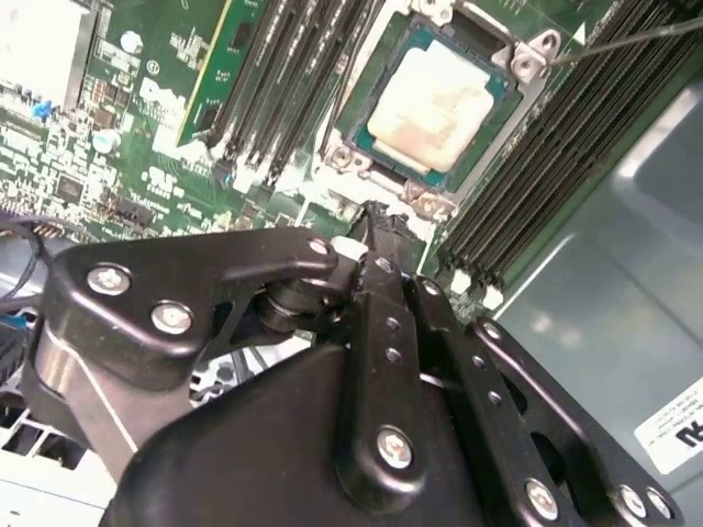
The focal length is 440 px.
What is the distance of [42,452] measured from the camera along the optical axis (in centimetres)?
19.9

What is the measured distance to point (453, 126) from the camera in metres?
0.18

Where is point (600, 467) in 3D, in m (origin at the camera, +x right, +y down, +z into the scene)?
(0.049, 0.041, 0.085)

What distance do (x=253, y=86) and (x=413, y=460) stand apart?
0.541 feet

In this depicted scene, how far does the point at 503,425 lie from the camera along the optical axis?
78 millimetres

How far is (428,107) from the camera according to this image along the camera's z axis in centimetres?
18.1

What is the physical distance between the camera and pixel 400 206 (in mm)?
206

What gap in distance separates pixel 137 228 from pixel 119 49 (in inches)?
3.27

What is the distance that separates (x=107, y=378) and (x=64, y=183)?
18.2 cm

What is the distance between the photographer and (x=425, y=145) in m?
0.19

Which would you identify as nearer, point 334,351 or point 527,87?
point 334,351

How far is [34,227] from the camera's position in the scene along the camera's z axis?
21.7 centimetres

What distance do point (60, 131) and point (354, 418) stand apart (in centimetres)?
20.1

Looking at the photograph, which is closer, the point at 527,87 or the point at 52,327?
the point at 52,327

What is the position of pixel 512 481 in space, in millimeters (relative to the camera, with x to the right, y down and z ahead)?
(25, 34, 66)

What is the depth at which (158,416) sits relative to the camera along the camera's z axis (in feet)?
0.21

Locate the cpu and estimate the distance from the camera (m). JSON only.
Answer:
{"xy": [437, 101], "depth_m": 0.180}

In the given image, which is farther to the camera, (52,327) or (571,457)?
(571,457)
